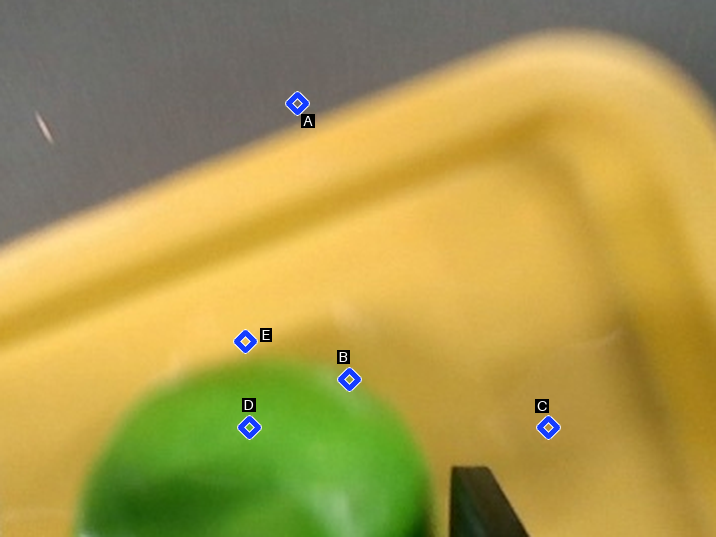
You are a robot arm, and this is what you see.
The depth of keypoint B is 0.208 m.
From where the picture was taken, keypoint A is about 0.197 m away.
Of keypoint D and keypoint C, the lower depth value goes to keypoint D.
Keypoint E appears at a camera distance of 0.204 m.
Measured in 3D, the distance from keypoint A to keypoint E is 0.064 m.
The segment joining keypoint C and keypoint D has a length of 0.093 m.
